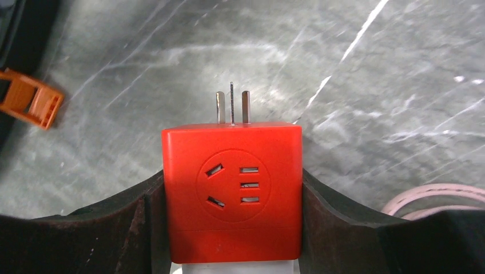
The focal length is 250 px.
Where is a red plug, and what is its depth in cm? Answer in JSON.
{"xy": [232, 194], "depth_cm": 10.2}
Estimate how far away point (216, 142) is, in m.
0.101
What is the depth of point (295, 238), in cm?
10.4
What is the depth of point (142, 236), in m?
0.086
